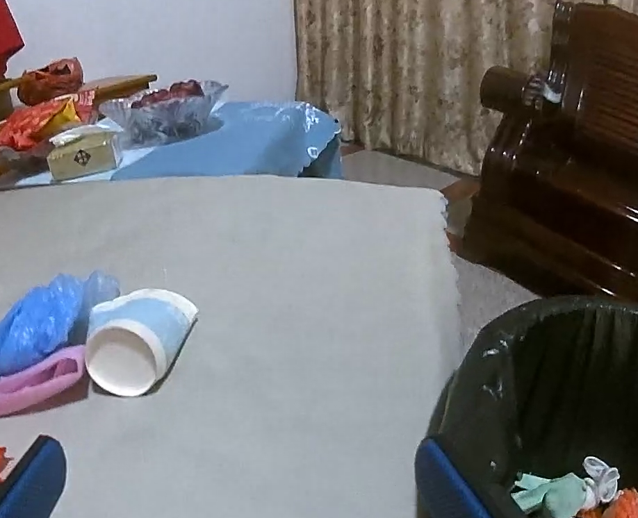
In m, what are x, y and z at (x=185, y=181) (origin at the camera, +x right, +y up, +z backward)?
(-0.179, 0.110, -0.560)

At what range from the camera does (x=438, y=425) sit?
9.14 inches

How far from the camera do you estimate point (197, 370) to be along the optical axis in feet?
0.875

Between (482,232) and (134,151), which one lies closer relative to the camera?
(134,151)

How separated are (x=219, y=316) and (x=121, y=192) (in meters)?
0.331

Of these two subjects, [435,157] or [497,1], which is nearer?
[497,1]

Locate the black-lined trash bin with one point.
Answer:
(608, 369)

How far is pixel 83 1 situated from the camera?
140.6 cm

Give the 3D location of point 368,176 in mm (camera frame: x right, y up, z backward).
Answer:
(243, 397, -2007)

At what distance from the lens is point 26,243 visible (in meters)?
0.436

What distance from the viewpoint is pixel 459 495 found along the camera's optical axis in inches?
3.13

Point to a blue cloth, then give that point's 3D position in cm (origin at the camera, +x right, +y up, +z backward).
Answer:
[233, 146], at (-14.3, 19.8, -71.7)

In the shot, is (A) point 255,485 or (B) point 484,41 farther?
(B) point 484,41

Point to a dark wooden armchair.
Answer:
(601, 146)

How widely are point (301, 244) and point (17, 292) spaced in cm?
29.0

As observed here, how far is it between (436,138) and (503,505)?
2267 mm

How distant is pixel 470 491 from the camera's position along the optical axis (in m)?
0.078

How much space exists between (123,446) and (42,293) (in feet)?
0.424

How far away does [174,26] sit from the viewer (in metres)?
1.813

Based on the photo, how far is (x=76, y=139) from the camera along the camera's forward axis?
2.021 ft
